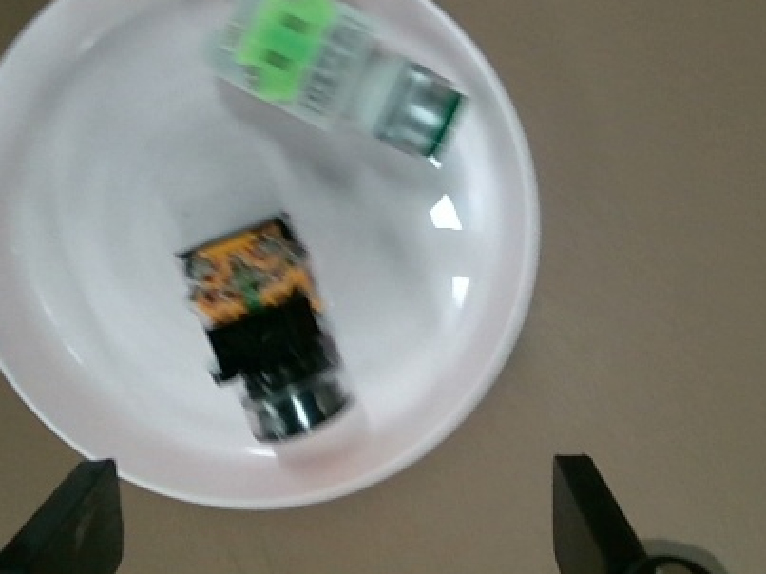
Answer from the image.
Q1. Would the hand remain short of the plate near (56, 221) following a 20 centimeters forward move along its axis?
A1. No.

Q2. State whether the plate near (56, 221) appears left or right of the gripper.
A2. Left.

